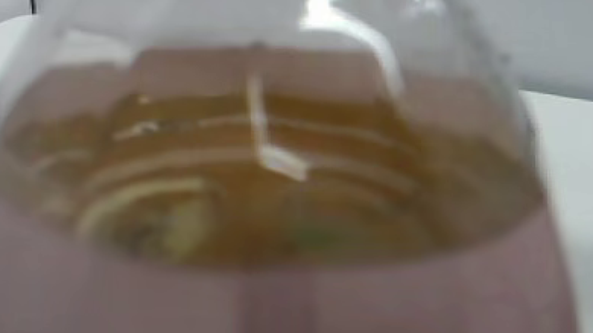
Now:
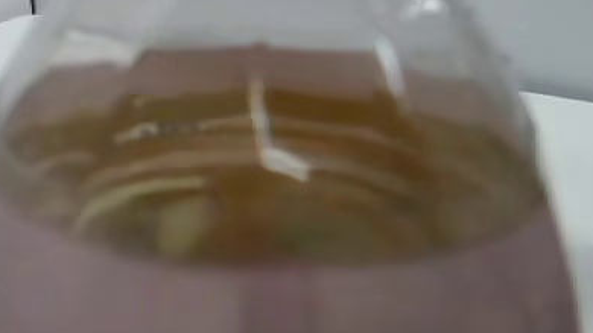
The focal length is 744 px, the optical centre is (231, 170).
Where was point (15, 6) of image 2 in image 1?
[15, 6]
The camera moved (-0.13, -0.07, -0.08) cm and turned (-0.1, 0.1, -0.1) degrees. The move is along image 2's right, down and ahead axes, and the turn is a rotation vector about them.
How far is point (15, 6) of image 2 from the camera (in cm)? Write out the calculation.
Match in image 1: (15, 6)
Lens distortion: small
Corrected for the turn = (15, 6) rotated by (0.1, -0.1, 0.1) degrees = (14, 4)
Parallax in y = 4 - 6 = -2 px, too small to triangulate
Estimated depth: about 58.8 cm
